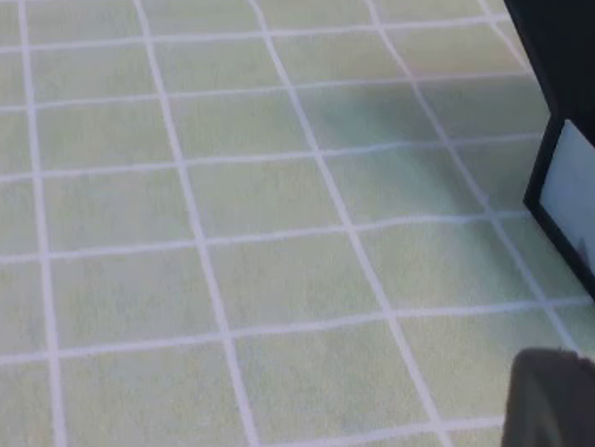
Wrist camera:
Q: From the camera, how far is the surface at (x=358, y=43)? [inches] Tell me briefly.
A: The surface at (x=358, y=43) sits 16.2 in from the camera.
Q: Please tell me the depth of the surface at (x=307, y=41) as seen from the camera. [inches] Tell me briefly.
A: Along the camera's viewing axis, the surface at (x=307, y=41) is 16.1 in out.
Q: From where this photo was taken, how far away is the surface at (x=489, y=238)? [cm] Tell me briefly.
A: The surface at (x=489, y=238) has a depth from the camera of 32.9 cm.
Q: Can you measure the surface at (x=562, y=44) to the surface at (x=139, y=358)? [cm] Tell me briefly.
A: Between the surface at (x=562, y=44) and the surface at (x=139, y=358), the distance is 16.2 cm.
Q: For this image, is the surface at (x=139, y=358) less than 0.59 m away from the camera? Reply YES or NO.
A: YES
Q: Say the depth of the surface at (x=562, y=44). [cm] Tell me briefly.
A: The surface at (x=562, y=44) appears at a camera distance of 32.4 cm.
